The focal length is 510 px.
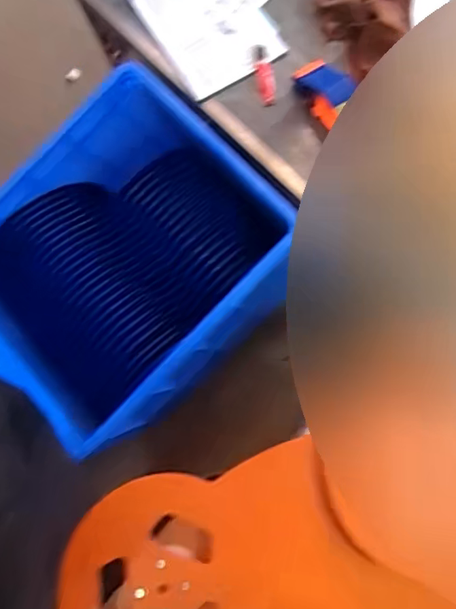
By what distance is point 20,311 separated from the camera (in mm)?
1082

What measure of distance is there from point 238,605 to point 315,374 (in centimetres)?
60.3

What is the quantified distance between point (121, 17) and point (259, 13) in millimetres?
282

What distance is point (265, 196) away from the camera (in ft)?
2.839

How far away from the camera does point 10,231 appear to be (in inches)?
41.34

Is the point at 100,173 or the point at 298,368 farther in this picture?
the point at 298,368

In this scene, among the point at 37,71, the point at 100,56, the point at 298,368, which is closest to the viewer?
the point at 298,368

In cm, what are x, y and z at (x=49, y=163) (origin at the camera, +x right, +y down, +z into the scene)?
(-35.0, -28.2, 101.9)

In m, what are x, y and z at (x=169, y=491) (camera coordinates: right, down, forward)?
(-0.078, 0.256, 0.747)

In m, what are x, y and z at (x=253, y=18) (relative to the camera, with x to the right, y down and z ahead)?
(0.053, -0.596, 1.008)

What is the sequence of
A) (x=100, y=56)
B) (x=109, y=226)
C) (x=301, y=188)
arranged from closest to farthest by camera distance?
(x=301, y=188), (x=109, y=226), (x=100, y=56)

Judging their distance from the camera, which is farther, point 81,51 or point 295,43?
point 81,51

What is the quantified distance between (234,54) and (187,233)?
1.234 feet

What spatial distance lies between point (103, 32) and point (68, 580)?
129.7 cm

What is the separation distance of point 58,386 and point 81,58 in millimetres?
990

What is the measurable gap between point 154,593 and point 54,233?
67.1 centimetres

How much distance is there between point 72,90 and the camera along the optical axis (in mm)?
1572

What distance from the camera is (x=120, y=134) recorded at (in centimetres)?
107.7

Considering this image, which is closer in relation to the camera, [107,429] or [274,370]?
[107,429]

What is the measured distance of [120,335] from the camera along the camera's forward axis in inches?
40.91

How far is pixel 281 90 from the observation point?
946 millimetres

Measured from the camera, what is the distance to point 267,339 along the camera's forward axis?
1.296 meters

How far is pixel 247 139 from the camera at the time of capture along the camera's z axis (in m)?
0.947
